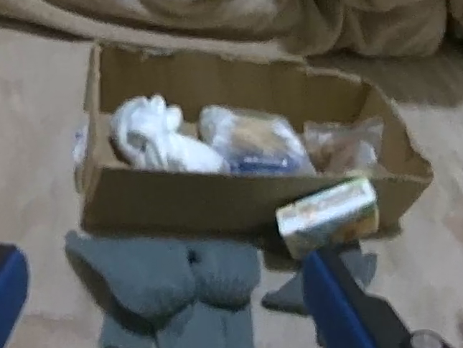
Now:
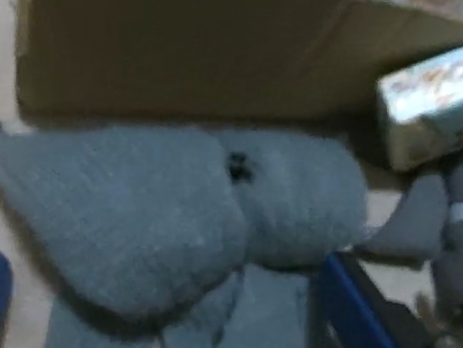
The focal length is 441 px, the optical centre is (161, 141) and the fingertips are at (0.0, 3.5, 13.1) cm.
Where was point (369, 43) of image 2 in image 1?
[271, 192]
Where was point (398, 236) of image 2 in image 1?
[286, 295]
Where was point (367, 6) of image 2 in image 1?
[261, 180]
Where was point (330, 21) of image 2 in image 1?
[245, 187]
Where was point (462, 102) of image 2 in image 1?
[321, 223]
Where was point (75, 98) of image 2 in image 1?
[115, 220]
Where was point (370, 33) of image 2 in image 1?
[269, 189]
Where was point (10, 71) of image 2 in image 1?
[77, 203]
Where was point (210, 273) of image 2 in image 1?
[178, 302]
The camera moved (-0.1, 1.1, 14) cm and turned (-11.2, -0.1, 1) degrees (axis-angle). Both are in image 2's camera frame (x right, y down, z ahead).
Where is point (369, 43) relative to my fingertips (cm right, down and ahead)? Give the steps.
In image 1: (271, 192)
Lens distortion: too large to triangulate
Depth by eye ≈ 13.0 cm
Right of the camera ≈ 6.8 cm
Down from the camera ≈ -3.2 cm
From the fingertips = (right, down, depth) - fingertips = (6.8, -3.2, 13.0) - (0.0, 3.5, 13.1) = (6.8, -6.7, -0.1) cm
Between the fingers? no
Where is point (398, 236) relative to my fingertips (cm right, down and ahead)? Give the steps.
In image 1: (286, 295)
Lens distortion: too large to triangulate
Depth by eye ≈ 13.6 cm
Right of the camera ≈ 8.3 cm
Down from the camera ≈ 3.4 cm
From the fingertips = (right, down, depth) - fingertips = (8.3, 3.4, 13.6) - (0.0, 3.5, 13.1) = (8.3, -0.1, 0.5) cm
Between the fingers? no
